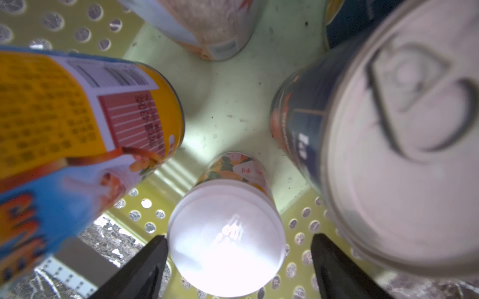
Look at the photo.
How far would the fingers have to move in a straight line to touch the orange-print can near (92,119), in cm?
About 8.7 cm
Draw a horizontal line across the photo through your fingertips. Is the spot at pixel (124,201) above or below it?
Above
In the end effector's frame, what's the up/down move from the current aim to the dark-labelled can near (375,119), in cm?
7.5 cm up
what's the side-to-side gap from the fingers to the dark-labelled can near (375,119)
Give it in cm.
3.5 cm to the right
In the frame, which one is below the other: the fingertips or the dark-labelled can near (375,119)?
The fingertips
